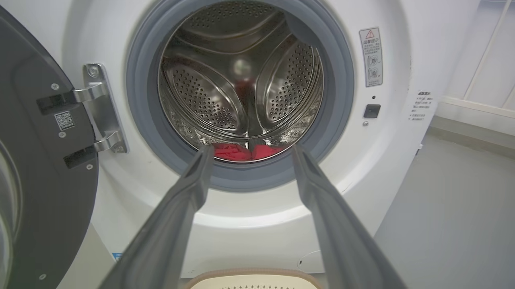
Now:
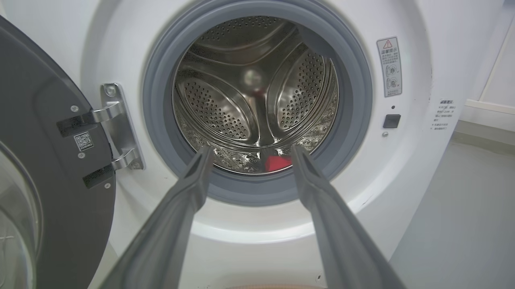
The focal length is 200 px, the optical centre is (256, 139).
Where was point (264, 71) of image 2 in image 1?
[254, 61]
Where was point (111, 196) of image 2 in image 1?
[93, 177]
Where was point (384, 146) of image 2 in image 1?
[364, 135]
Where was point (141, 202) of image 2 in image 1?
[124, 185]
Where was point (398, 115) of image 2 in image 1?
[378, 105]
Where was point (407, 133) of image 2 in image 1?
[387, 123]
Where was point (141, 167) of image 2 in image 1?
[124, 150]
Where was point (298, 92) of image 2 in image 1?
[287, 84]
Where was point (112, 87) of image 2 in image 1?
[95, 68]
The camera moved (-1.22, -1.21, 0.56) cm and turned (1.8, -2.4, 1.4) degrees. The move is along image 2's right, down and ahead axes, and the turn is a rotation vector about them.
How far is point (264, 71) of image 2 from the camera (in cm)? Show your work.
Same point in image 1: (254, 61)
Lens distortion: small
With the camera's turn undone = (254, 61) rotated by (-1.8, 2.4, -1.4) degrees = (261, 68)
Disparity in x = 261 - 264 = -3 px, too small to triangulate
Depth: about 63.7 cm
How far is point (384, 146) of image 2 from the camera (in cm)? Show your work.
Same point in image 1: (364, 135)
Lens distortion: small
With the camera's turn undone = (364, 135) rotated by (-1.8, 2.4, -1.4) degrees = (375, 138)
Disparity in x = 375 - 384 = -9 px, too small to triangulate
Depth: about 33.1 cm
